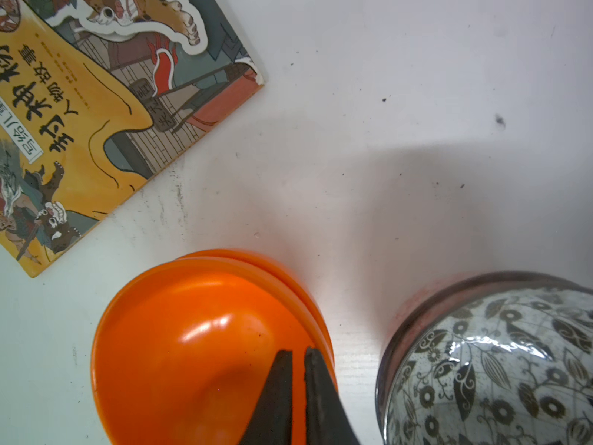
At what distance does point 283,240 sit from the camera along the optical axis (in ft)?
0.575

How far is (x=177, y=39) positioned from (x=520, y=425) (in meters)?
0.292

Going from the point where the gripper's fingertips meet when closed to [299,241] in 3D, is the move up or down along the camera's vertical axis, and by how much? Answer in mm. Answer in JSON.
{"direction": "up", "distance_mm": 37}

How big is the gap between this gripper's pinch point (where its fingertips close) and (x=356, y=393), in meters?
0.116

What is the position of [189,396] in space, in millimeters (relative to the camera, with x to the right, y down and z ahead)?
(-60, 92, 143)

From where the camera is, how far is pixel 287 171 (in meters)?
0.169

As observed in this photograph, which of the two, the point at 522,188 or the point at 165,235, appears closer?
the point at 522,188

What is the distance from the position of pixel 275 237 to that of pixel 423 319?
0.336ft

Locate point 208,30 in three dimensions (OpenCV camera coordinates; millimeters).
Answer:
(-56, -113, 157)

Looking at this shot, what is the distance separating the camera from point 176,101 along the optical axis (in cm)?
16.6

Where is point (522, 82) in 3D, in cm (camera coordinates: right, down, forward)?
(13.5, -7.8, 14.7)

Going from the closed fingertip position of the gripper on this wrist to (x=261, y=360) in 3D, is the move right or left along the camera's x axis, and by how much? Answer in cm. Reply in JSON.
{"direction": "left", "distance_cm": 2.2}

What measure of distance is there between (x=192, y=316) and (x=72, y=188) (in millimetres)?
135

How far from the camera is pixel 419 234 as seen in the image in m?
0.163

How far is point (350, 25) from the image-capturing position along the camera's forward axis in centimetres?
15.4

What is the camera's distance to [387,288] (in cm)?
16.9

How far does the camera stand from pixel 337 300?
6.88 inches

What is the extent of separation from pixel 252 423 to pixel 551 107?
214mm

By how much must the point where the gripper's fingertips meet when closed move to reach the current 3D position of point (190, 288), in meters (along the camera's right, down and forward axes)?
(-0.056, -0.018, 0.034)

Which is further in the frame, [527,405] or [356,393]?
[356,393]

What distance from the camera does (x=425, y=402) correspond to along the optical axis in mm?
144

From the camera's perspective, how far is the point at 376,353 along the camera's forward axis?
176 millimetres

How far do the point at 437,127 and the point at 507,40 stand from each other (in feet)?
0.192

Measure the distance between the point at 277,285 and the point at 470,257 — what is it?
132 mm
